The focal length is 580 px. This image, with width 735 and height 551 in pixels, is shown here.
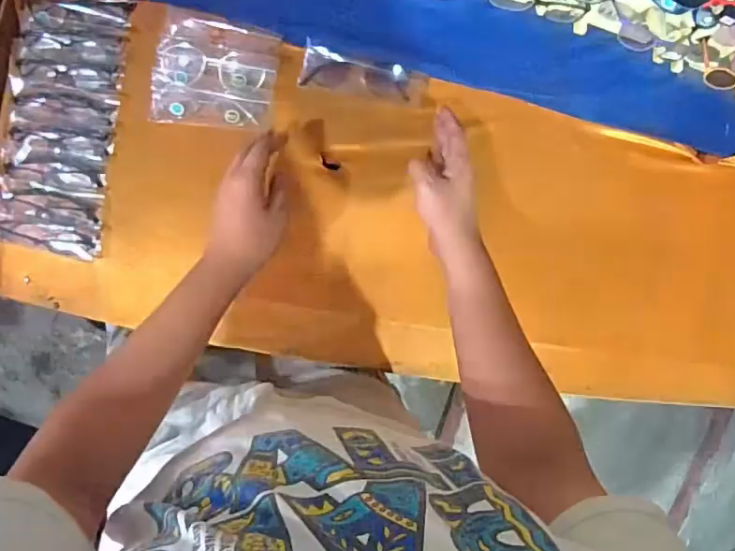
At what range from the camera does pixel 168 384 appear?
435mm

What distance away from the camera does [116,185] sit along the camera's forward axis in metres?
0.656

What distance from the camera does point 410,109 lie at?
0.683 meters

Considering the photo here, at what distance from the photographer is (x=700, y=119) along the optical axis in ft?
2.321

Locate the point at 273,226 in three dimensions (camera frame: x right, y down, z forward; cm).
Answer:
(-8.8, -4.5, 53.5)

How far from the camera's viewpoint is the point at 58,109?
1.983ft

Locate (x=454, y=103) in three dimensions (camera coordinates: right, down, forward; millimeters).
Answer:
(113, -218, 706)

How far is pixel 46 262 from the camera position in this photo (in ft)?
2.143

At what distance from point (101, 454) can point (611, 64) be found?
2.347 feet

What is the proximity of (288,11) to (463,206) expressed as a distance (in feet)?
0.984

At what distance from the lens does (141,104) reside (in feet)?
2.094

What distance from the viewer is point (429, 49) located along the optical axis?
2.101 ft

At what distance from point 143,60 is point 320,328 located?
1.364 ft

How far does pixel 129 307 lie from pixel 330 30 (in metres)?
0.431

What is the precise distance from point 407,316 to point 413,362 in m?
0.069

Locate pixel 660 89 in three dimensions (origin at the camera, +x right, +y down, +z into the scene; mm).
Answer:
(407, -250, 691)

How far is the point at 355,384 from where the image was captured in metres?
0.765
